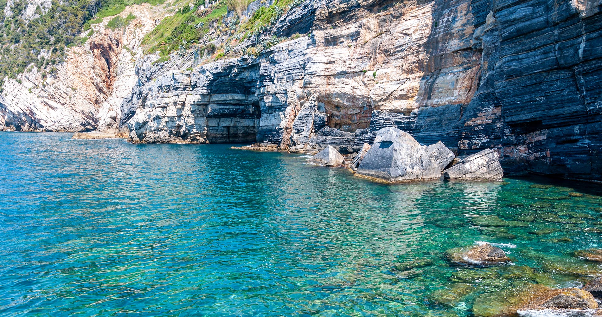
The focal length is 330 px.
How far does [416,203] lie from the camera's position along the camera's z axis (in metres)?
17.6

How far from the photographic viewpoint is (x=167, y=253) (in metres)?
11.4

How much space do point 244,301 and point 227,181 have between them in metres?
16.3

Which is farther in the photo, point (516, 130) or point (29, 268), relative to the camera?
point (516, 130)

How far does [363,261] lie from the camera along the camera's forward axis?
35.2 ft

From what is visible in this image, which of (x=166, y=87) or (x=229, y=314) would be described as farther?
(x=166, y=87)

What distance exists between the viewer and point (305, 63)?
40.6 meters

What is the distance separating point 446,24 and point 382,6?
349 inches

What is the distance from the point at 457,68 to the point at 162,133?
4805 cm

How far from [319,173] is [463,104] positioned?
1346cm

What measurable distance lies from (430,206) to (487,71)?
1456 cm

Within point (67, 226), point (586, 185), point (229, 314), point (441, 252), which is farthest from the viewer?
point (586, 185)

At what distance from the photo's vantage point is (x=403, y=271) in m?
9.95

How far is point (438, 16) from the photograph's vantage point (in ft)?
104

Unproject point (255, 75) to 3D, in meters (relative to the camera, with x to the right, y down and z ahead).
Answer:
(-6.85, -12.40, 48.69)

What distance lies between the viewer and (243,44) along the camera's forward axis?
52906 mm

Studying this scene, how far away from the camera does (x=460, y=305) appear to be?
26.7 feet

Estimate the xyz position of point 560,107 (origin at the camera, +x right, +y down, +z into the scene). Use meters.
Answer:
(15.59, -3.03, 19.53)

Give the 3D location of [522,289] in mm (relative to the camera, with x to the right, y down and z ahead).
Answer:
(5878, 3478, 8617)

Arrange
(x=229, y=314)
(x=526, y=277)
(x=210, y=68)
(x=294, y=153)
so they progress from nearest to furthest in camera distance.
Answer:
(x=229, y=314)
(x=526, y=277)
(x=294, y=153)
(x=210, y=68)

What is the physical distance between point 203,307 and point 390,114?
93.0ft

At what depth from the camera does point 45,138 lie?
61.4 meters

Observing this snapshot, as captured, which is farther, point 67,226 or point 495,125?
point 495,125
